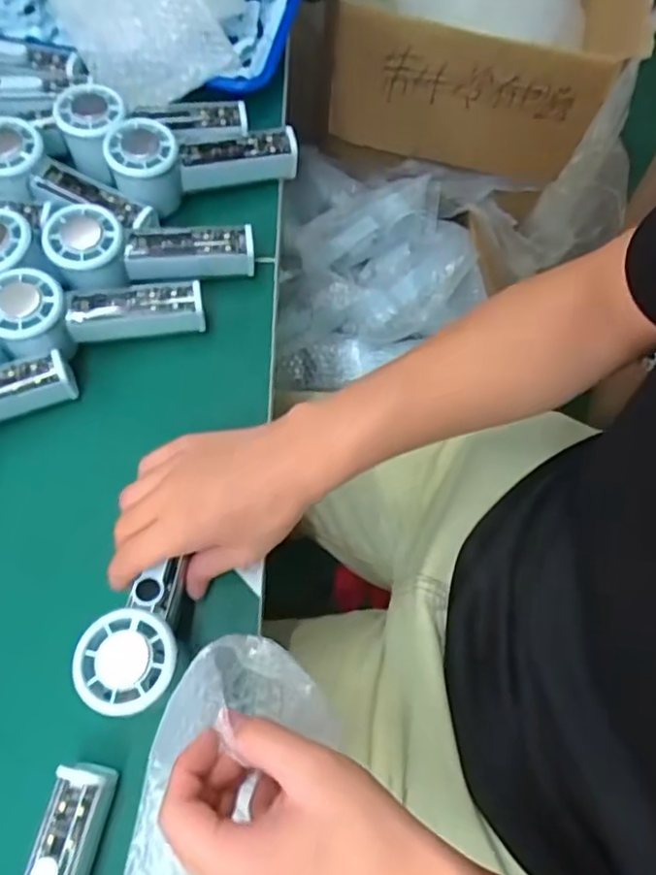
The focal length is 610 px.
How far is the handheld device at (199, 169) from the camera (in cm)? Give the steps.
Edge pixels: (103, 155), (297, 166)
Physical size ~ 16.2 cm
Size in pixels = sqrt((297 - 103)**2 + (166 - 155)**2) = 194 px
Distance from the camera = focal length * physical size / size in pixels = 610 * 16.2 / 194 = 50.9 cm
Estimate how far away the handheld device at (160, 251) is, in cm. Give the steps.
Edge pixels: (42, 247), (253, 247)
Physical size ~ 16.4 cm
Size in pixels = 253 - 42 = 211 px
Distance from the camera = focal length * physical size / size in pixels = 610 * 16.4 / 211 = 47.4 cm
